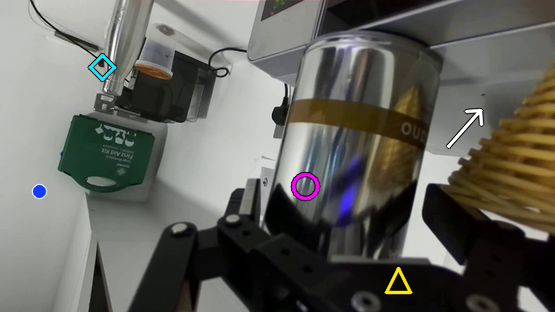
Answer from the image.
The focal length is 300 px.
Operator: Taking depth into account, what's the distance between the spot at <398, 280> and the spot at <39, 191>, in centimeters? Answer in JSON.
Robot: {"answer_cm": 169.9}
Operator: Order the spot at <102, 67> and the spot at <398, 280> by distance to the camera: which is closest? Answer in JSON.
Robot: {"answer": "spot at <398, 280>"}
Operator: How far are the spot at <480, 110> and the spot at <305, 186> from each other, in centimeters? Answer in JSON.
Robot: {"answer_cm": 13.3}
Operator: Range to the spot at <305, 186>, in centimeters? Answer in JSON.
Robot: {"answer_cm": 13.6}
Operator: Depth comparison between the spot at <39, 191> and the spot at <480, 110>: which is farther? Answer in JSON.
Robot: {"answer": "spot at <39, 191>"}
